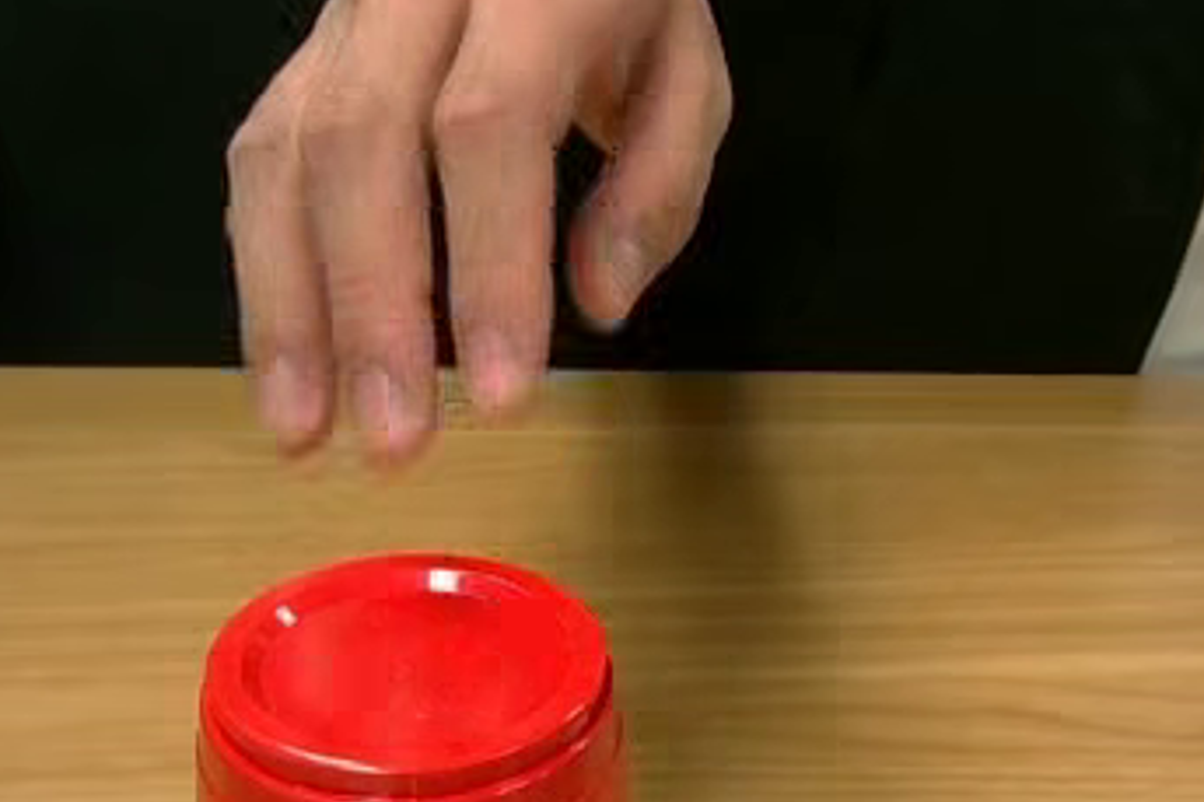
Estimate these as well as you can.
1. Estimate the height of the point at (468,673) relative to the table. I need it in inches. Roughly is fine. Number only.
5
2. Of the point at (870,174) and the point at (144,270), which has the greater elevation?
point at (870,174)
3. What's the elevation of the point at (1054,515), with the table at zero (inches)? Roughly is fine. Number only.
0
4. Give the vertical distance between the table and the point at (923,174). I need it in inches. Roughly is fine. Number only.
3
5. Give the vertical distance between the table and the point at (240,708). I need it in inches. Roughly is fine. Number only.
5
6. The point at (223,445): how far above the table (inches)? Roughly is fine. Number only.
0
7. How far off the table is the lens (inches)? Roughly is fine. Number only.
9
